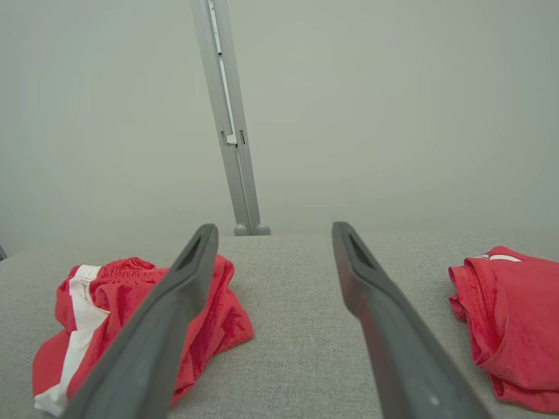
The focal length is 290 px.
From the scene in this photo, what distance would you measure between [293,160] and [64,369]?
0.612 metres

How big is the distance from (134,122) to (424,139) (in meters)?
0.722

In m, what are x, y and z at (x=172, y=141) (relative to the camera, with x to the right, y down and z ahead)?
(-0.286, -0.182, 0.754)

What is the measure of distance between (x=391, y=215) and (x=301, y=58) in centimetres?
43.2

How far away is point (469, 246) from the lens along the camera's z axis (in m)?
0.406

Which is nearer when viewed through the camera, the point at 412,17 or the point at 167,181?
the point at 412,17

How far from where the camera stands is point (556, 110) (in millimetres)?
591

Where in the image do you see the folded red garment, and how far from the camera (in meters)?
(549, 325), 0.223 meters

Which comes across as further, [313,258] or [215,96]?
[215,96]

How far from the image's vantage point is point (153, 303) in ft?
0.240

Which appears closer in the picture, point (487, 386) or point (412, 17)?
point (487, 386)

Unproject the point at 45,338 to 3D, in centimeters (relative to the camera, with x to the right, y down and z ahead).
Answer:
(-26.9, 15.0, 31.0)

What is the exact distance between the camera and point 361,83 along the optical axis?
0.628m

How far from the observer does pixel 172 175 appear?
79.5 cm

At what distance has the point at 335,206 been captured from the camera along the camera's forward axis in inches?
29.69

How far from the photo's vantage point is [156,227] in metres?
0.877

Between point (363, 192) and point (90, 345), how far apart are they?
645mm

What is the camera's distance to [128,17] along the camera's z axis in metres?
0.641
